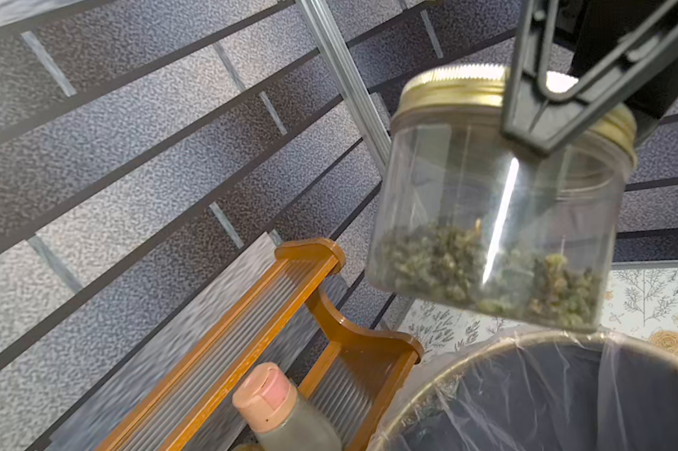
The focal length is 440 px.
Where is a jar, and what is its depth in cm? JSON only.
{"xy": [494, 219], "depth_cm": 12.3}
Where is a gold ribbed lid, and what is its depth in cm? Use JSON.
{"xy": [459, 84], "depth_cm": 12.7}
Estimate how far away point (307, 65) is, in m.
0.767
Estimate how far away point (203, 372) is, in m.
0.410
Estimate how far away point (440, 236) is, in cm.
12.9
